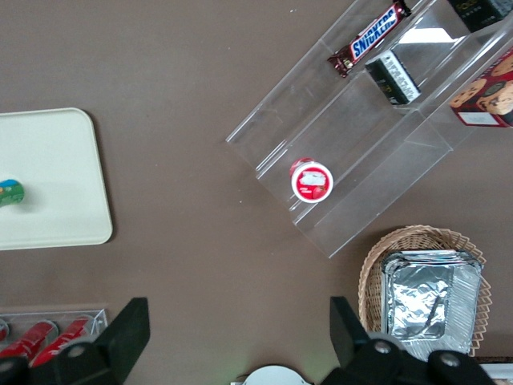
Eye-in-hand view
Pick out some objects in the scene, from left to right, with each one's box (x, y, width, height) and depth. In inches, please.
- white tray: [0, 108, 112, 142]; 23.2 in
- red soda can: [0, 320, 59, 41]; 24.7 in
- clear plastic tray: [0, 309, 107, 42]; 26.3 in
- green and blue object: [0, 180, 25, 28]; 22.8 in
- clear plastic tray: [227, 0, 286, 257]; 17.9 in
- clear plastic bin: [227, 0, 186, 169]; 21.5 in
- red and white cup: [289, 158, 44, 46]; 16.2 in
- chocolate bar: [328, 0, 83, 77]; 19.4 in
- wicker basket: [358, 225, 134, 131]; 22.2 in
- chocolate bar: [366, 51, 54, 54]; 15.9 in
- red cookie box: [450, 47, 63, 80]; 13.3 in

